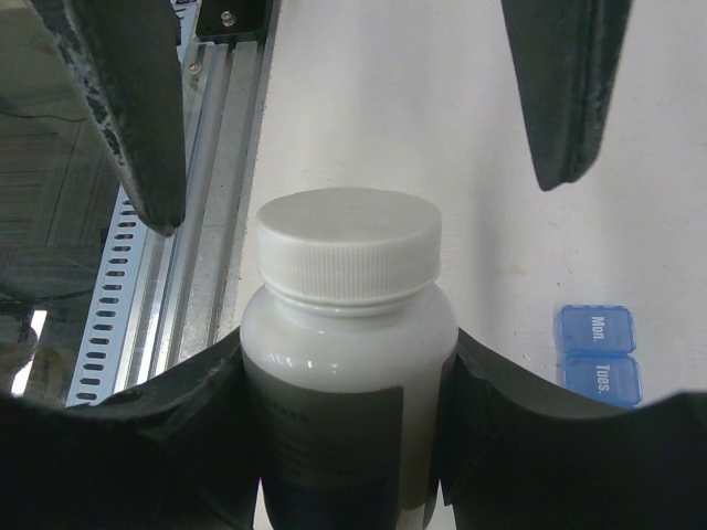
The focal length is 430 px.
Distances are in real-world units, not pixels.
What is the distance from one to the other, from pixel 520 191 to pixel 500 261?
0.054 m

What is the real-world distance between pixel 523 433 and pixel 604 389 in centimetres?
21.5

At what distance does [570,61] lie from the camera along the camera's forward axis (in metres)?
0.079

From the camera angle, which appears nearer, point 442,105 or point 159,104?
point 159,104

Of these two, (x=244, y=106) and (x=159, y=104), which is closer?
(x=159, y=104)

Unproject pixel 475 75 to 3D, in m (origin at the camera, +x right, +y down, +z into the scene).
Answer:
(0.096, -0.153, 0.340)

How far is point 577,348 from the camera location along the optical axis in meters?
0.249

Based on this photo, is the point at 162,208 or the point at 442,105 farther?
the point at 442,105

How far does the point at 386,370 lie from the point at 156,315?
29.8 centimetres

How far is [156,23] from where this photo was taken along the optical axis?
0.100 m

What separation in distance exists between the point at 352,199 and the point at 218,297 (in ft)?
0.833

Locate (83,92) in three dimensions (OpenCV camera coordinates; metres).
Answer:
(-0.051, -0.033, 0.080)

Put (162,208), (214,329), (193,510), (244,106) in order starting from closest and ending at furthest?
(193,510), (162,208), (214,329), (244,106)

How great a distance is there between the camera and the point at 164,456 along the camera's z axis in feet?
0.202

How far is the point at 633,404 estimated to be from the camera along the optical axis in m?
0.236

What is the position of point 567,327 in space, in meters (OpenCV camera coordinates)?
(0.126, 0.035, 0.255)

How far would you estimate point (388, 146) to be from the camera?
0.335 metres

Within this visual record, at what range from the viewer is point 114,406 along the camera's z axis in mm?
69

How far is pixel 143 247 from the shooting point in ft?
1.158

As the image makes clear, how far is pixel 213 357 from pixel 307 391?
2.8 centimetres

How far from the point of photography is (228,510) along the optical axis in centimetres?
8.8

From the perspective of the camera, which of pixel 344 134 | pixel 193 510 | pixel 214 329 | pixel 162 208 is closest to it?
pixel 193 510

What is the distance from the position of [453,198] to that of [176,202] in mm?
244
